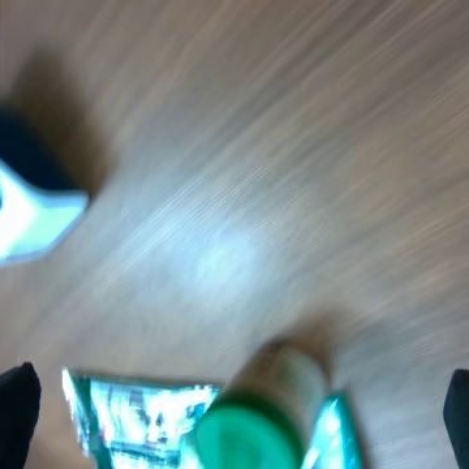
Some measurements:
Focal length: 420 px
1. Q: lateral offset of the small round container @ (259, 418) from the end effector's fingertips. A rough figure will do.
right: 9 mm
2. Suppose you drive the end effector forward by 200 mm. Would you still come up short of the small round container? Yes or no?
no
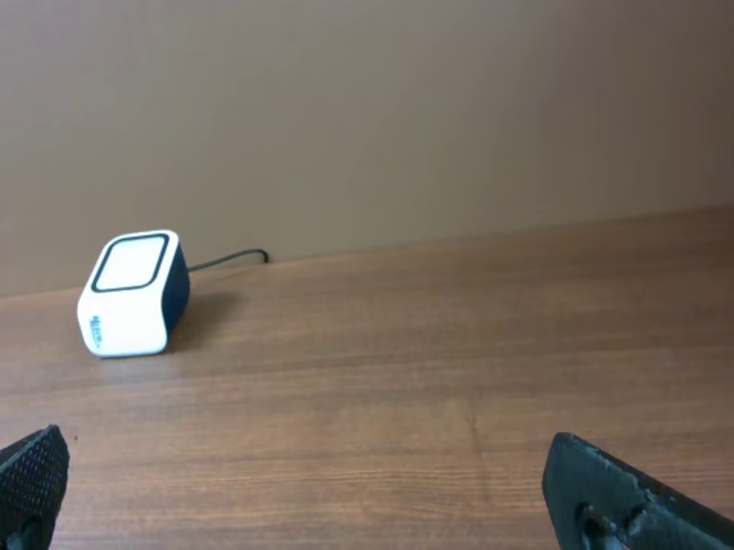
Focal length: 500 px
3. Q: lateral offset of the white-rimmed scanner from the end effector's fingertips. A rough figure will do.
left: 167 mm
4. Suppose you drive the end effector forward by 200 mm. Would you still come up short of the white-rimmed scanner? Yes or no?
yes
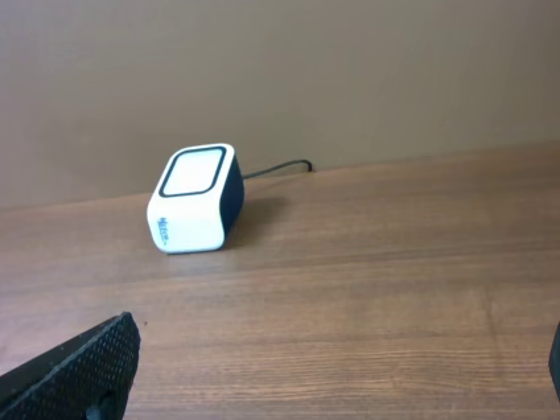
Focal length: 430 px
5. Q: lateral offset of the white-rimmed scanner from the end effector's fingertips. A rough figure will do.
left: 168 mm
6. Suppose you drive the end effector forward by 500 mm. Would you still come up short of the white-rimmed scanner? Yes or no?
no
